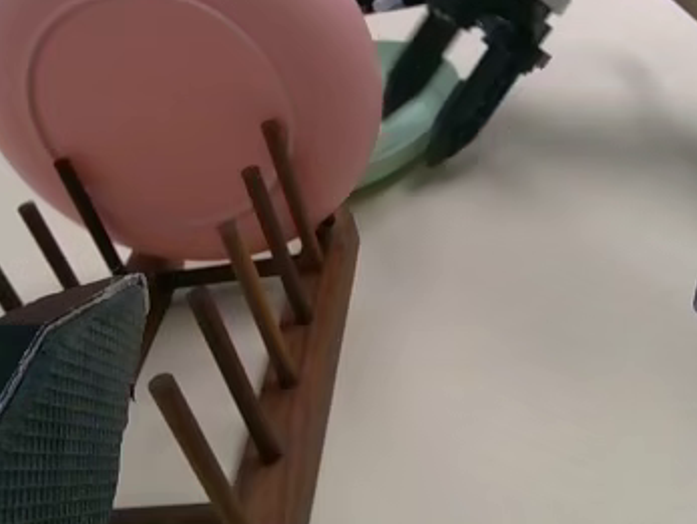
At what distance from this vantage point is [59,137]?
354 millimetres

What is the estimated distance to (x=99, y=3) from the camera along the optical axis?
1.020 ft

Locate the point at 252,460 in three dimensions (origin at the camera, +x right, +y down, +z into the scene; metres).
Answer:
(-0.035, 0.071, 0.286)

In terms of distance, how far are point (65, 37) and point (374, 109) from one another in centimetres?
13.4

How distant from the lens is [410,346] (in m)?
0.341

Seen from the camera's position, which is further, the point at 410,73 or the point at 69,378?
the point at 410,73

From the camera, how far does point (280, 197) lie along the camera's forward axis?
359 mm

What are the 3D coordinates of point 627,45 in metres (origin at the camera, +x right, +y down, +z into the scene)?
(0.186, -0.145, 0.524)

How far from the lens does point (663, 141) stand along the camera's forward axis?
42.1 cm

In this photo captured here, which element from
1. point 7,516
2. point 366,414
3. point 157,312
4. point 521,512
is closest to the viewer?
point 7,516

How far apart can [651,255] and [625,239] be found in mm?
16

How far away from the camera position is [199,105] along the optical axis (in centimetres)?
33.7

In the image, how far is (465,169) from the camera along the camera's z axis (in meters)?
0.446

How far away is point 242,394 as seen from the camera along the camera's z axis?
0.266 metres

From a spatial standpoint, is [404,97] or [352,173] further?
[404,97]

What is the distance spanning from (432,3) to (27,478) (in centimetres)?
40.1

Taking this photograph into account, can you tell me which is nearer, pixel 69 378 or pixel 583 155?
pixel 69 378

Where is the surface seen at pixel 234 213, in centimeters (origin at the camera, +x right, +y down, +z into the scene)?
(-5.4, -2.2, 37.2)

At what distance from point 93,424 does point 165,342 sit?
30.4 centimetres

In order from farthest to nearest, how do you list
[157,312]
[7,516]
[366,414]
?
[157,312] > [366,414] > [7,516]

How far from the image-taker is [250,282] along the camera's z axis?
0.937 feet

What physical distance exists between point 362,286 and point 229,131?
0.099 m

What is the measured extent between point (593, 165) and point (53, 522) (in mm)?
385
